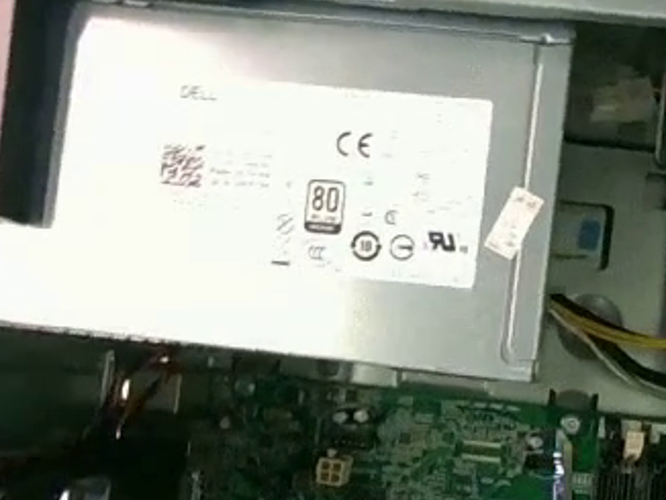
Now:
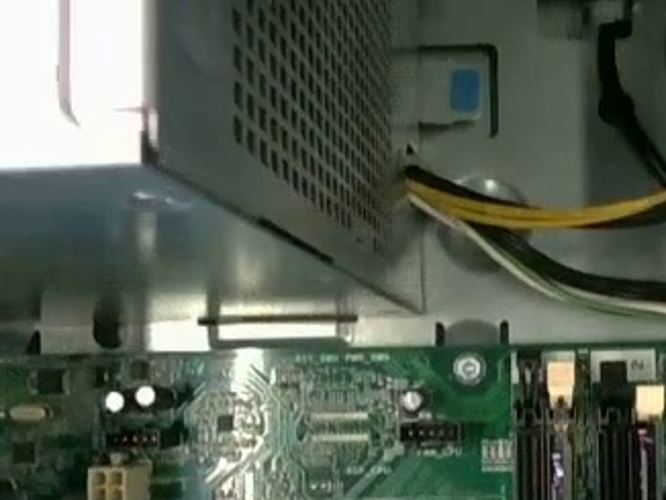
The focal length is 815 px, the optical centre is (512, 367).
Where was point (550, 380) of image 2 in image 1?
[627, 442]
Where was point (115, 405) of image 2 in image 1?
[341, 419]
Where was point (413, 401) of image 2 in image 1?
[536, 442]
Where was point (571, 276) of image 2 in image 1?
[646, 373]
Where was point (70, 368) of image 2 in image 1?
[305, 388]
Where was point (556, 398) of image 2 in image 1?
[629, 454]
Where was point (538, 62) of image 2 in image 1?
[640, 222]
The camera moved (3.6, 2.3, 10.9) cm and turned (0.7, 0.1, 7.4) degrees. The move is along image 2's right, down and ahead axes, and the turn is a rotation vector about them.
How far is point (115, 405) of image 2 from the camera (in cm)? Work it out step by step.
Same point in image 1: (341, 419)
Lens distortion: small
Without the rotation = (341, 419) rotated by (-0.7, -0.1, -7.4) degrees = (348, 451)
Disparity in x = 348 - 115 = 233 px
Pixels from centre = 348 - 512 = -164 px
Depth = (focal length * move right - pixels from centre * move ahead) / disparity = (815 * 3.6 - (-164) * 10.9) / 233 = (2934 - (-1787.6)) / 233 = 4721.6 / 233 = 20.3 cm
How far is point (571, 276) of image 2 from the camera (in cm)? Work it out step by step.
Same point in image 1: (646, 373)
Lens distortion: small
Without the rotation = (646, 373) rotated by (-0.7, -0.1, -7.4) degrees = (645, 366)
Disparity in y = 366 - 276 = 90 px
Pixels from centre = 366 - 367 = -1 px
Depth = (focal length * move down - pixels from centre * move ahead) / disparity = (815 * 2.3 - (-1) * 10.9) / 90 = (1874.5 - (-10.9)) / 90 = 1885.4 / 90 = 20.9 cm
